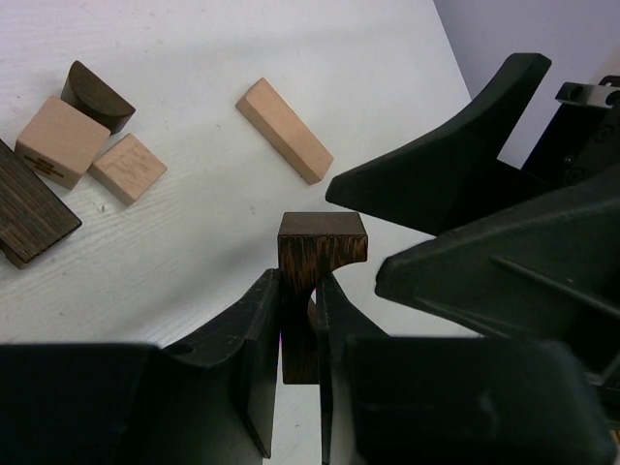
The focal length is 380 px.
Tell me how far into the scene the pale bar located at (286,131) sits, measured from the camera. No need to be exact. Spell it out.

thirty-one centimetres

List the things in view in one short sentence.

Black gripper fingers, a dark block with a curved cutout, other dark and pale wooden blocks, and a whitish tabletop are in view.

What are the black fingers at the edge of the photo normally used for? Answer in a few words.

Gripping and holding objects

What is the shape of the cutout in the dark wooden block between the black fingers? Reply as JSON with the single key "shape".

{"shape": "curved arch"}

